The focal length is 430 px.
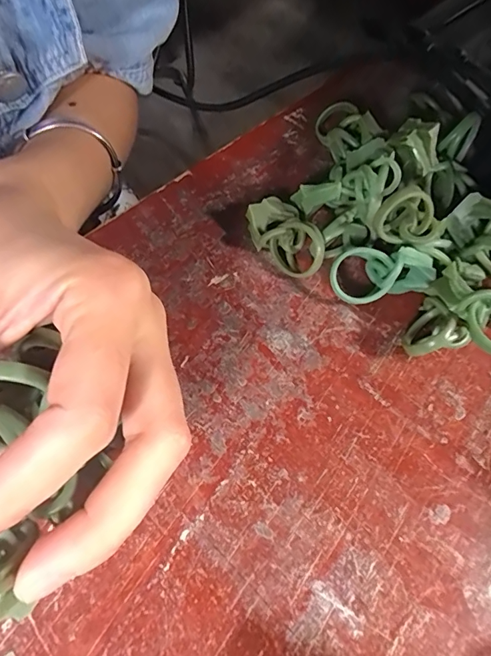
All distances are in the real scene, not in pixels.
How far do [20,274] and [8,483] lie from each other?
5.4cm

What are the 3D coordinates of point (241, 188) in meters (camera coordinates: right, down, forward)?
(-0.002, -0.074, 0.230)

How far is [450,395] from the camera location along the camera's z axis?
180 mm

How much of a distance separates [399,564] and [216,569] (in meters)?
0.063

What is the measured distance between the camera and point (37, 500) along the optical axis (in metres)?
0.098

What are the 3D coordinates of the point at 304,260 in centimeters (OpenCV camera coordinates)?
(2.8, -3.2, 20.8)

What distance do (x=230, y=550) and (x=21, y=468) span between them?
3.16 inches

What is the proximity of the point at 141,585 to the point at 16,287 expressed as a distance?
3.96 inches

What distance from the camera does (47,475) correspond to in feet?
0.321

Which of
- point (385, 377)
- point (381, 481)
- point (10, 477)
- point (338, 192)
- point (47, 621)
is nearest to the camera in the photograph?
point (10, 477)

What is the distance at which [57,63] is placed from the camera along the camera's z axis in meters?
0.206

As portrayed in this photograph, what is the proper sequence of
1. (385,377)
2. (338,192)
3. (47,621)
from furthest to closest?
1. (338,192)
2. (385,377)
3. (47,621)

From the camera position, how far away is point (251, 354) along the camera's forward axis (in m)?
0.182

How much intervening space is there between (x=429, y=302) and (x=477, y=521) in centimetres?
8.6

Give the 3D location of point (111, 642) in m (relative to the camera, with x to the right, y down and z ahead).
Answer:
(-0.041, 0.096, 0.132)

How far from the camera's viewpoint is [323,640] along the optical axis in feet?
0.447

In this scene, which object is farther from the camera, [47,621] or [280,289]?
[280,289]

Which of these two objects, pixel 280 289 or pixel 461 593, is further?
pixel 280 289

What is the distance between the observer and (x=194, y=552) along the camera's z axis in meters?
0.145

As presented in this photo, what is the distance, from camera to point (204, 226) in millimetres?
214

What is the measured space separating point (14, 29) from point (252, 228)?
0.144m

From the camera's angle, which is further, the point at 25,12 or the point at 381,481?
the point at 25,12

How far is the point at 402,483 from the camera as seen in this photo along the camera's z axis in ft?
0.529
